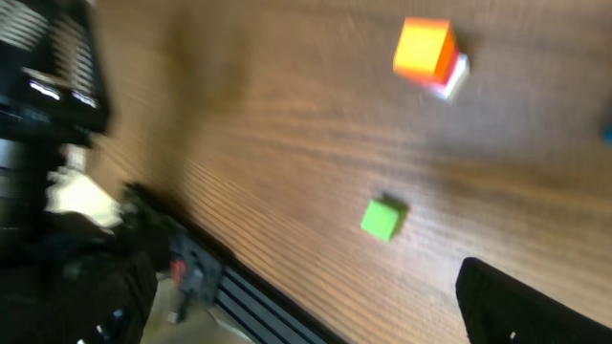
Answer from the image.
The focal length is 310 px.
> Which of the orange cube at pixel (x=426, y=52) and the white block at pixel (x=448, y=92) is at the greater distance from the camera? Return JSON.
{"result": "white block"}
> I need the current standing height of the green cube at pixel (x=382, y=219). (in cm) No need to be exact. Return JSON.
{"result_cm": 2}
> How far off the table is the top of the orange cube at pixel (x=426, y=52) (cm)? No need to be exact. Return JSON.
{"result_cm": 6}
